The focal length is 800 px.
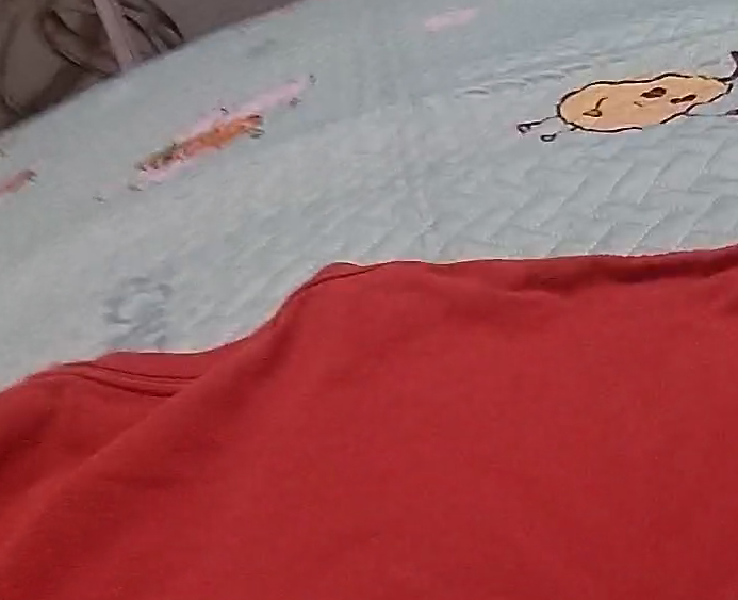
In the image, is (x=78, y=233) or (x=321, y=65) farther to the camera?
(x=321, y=65)

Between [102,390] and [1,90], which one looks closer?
[102,390]

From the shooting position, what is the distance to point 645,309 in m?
0.225

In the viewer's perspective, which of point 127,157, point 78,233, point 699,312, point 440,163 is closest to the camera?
point 699,312

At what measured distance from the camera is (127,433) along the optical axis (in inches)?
9.49

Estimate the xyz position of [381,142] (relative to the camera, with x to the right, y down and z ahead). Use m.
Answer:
(0.006, -0.089, 0.444)

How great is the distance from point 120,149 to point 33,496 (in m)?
0.504

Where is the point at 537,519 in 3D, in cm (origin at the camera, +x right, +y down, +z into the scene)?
(3.7, 4.8, 16.8)

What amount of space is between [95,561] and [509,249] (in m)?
0.182

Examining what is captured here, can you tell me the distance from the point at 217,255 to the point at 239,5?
1797 millimetres

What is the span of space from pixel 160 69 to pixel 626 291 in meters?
0.915

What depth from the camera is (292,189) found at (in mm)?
430

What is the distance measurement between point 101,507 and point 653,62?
0.381m

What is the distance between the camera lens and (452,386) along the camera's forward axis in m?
0.219

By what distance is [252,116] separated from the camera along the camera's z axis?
0.610 m

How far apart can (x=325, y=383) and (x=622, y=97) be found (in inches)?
10.10

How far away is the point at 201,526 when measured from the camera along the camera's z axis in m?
0.210

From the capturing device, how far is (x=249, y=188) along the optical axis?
45.7 centimetres

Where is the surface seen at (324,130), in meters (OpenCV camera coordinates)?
(-0.030, -0.109, 0.505)

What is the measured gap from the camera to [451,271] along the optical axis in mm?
275

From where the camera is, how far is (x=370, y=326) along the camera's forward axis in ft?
0.841

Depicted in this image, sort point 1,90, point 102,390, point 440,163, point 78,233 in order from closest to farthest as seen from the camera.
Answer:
1. point 102,390
2. point 440,163
3. point 78,233
4. point 1,90

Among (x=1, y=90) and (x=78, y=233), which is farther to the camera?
(x=1, y=90)
